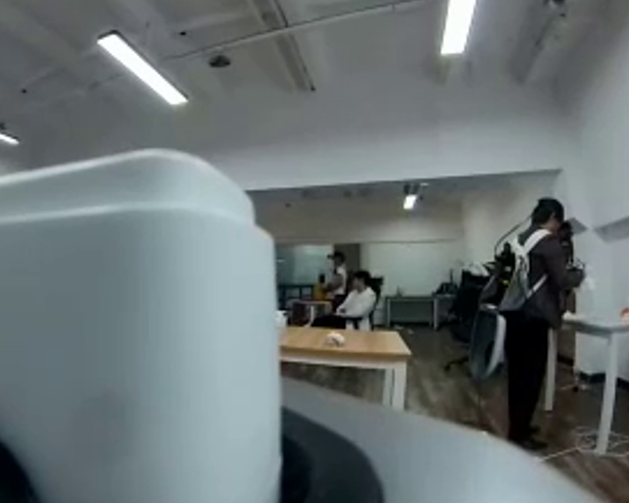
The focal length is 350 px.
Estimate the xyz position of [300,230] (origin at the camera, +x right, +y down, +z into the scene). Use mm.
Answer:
(-212, -331, 5759)

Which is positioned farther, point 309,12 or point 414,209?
point 414,209

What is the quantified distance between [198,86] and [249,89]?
2.134ft

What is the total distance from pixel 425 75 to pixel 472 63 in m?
0.50

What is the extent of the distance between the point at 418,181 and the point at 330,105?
4.178ft

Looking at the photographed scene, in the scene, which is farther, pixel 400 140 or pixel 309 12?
pixel 400 140

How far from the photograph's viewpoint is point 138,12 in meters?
2.37

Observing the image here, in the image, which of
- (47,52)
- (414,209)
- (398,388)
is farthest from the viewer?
(414,209)

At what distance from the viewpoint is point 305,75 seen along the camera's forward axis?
358.0 cm

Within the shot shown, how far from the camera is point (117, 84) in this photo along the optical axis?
11.695 ft

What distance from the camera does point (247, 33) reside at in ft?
9.85

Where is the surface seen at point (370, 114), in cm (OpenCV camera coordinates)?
(66.3, -145.7, 379.3)

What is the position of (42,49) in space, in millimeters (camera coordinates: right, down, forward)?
(-2867, -2248, 2644)

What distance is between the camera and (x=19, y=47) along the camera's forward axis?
101.58 inches

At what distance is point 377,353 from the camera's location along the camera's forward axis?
1432 millimetres

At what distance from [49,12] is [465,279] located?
17.242 feet

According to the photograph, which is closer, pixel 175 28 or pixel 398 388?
pixel 398 388

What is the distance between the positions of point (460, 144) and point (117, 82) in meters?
4.03

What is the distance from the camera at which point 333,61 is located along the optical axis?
345.0 centimetres

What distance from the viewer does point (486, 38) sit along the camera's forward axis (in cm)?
305.3

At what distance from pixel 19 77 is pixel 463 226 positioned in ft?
22.53

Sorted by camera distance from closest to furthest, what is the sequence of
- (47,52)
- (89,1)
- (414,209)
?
(89,1) → (47,52) → (414,209)

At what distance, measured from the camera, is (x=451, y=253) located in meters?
5.67
